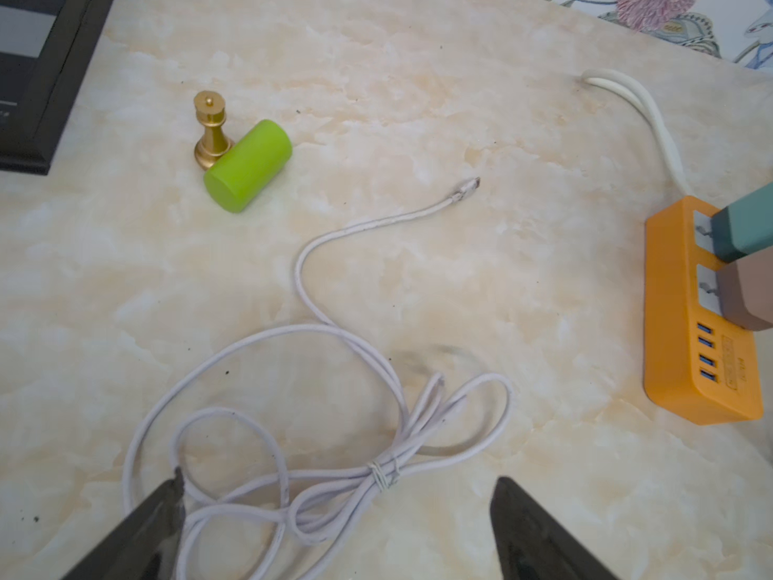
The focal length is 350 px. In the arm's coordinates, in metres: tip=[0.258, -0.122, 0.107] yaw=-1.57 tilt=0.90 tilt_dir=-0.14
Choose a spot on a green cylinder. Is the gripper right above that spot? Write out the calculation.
Green cylinder: pixel (246, 166)
Spot straight below the gripper: (307, 485)
Offset right in the picture ≈ -0.046 m
Offset up in the picture ≈ 0.164 m
Picture right, in the arm's axes = (cos(yaw), sin(yaw)) = (cos(-1.57), sin(-1.57)) = (0.001, -1.000)
Picture up, in the arm's axes = (-sin(yaw), cos(yaw)) = (1.000, 0.001)
Move = offset right × picture right + offset up × picture up = -0.046 × (0.001, -1.000) + 0.164 × (1.000, 0.001) = (0.164, 0.046) m
Goal = tip + move = (0.258, -0.122) + (0.164, 0.046) = (0.422, -0.076) m
Distance to move = √(0.164² + 0.046²) = 0.170 m
Lined up (within 0.02 m)? 0.170 ≥ 0.02, so no
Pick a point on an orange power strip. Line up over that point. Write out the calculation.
Orange power strip: pixel (692, 340)
Spot straight below the gripper: (307, 485)
Offset right in the picture ≈ 0.237 m
Offset up in the picture ≈ 0.076 m
Picture right, in the arm's axes = (cos(yaw), sin(yaw)) = (cos(-1.57), sin(-1.57)) = (0.001, -1.000)
Picture up, in the arm's axes = (-sin(yaw), cos(yaw)) = (1.000, 0.001)
Move = offset right × picture right + offset up × picture up = 0.237 × (0.001, -1.000) + 0.076 × (1.000, 0.001) = (0.076, -0.237) m
Goal = tip + move = (0.258, -0.122) + (0.076, -0.237) = (0.334, -0.359) m
Distance to move = √(0.076² + (-0.237)²) = 0.249 m
Lined up before the move (within 0.02 m)? 0.249 ≥ 0.02, so no
